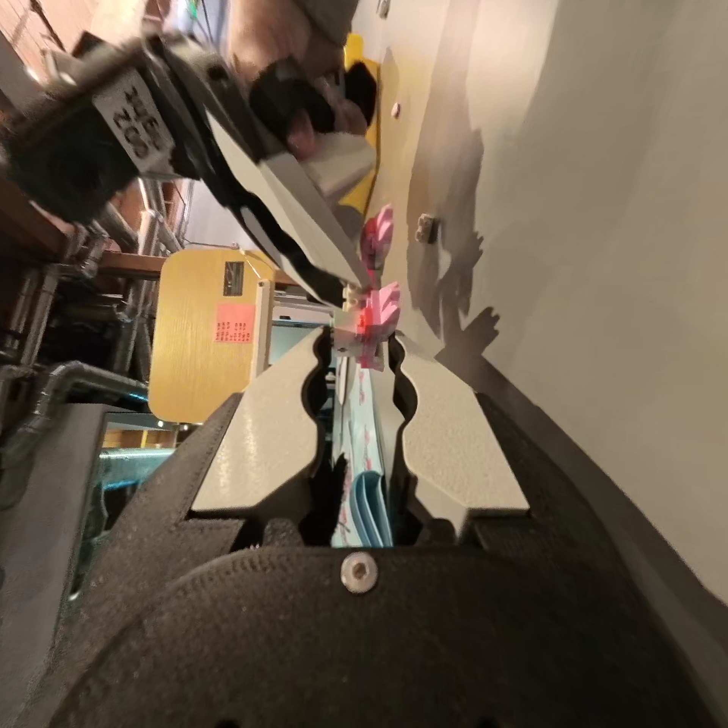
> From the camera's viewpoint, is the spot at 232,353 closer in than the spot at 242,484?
No
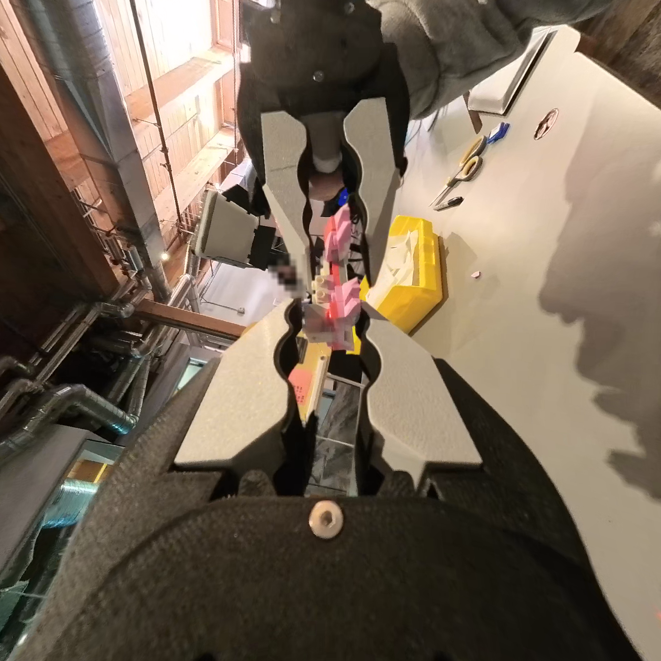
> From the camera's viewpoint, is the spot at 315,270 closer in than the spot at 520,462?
No
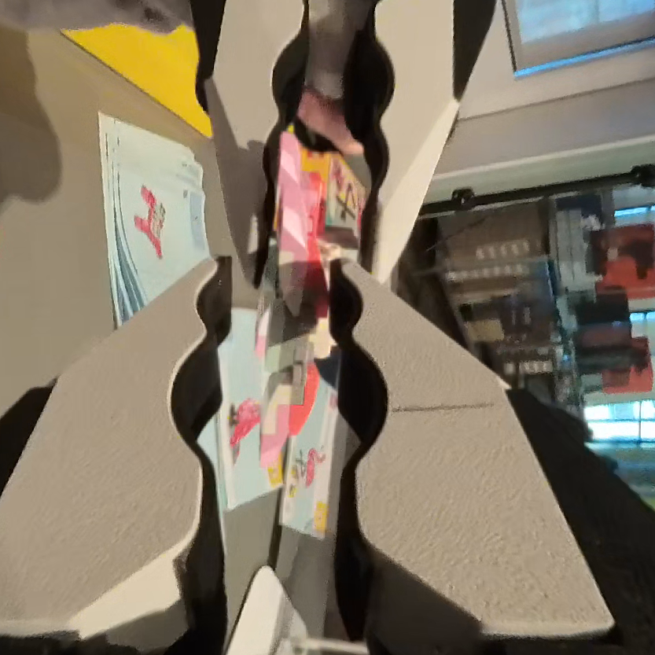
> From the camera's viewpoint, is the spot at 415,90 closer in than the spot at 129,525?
No
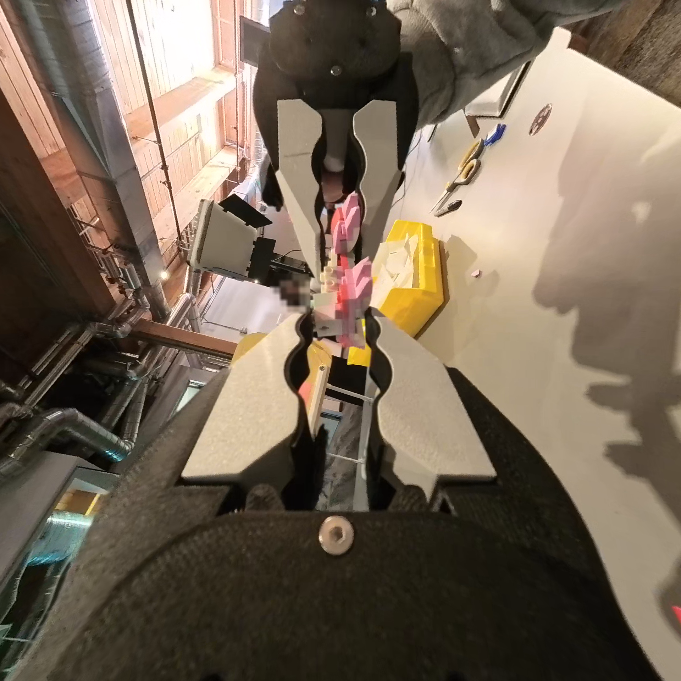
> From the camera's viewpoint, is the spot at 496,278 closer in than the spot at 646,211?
No
